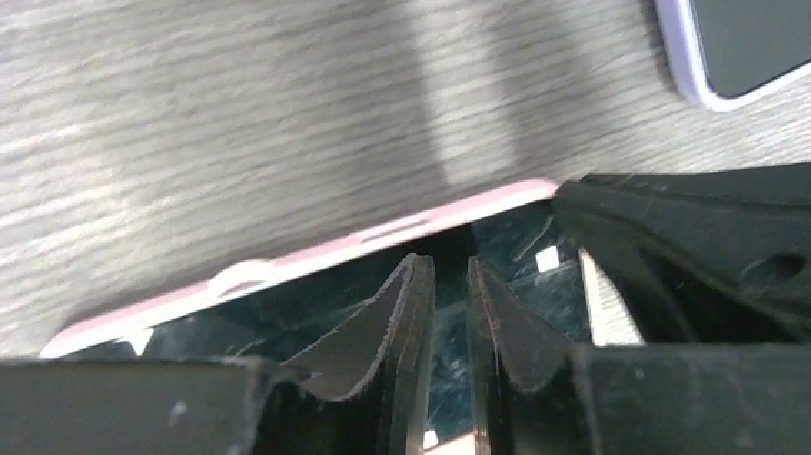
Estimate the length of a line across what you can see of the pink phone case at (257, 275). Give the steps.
Actual size ≈ 14.0 cm
Opposite edges: (48, 344), (546, 180)
Size in the image = sqrt((546 - 48)^2 + (344 - 180)^2) = 524 px
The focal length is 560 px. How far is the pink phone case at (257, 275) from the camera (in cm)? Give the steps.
Depth = focal length * actual size / size in the image = 560 * 14.0 / 524 = 15.0 cm
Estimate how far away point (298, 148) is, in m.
0.145
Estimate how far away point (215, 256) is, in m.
0.148
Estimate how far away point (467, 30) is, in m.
0.146
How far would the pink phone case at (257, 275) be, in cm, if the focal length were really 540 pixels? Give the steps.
Depth = focal length * actual size / size in the image = 540 * 14.0 / 524 = 14.4 cm
